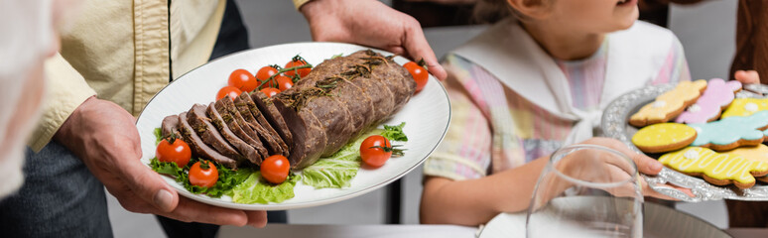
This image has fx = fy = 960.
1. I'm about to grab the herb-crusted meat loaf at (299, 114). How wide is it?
~8.5cm
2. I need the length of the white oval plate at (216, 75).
~33.7cm
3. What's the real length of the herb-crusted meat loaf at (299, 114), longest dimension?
~28.0cm
